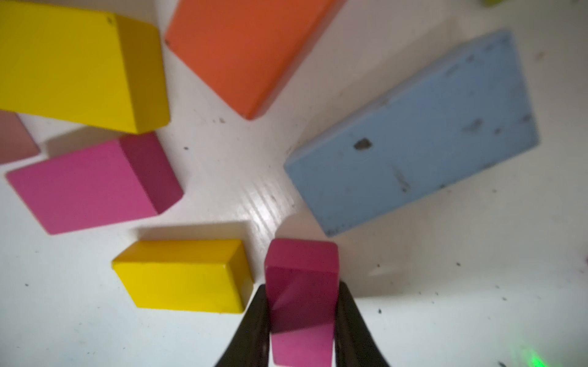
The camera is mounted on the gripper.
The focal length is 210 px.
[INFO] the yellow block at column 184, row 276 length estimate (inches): 2.4
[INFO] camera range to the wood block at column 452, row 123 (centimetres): 5.4
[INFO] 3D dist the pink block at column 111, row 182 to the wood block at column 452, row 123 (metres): 0.112
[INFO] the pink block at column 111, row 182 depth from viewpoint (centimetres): 7.5
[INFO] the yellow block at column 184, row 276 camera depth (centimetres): 9.0
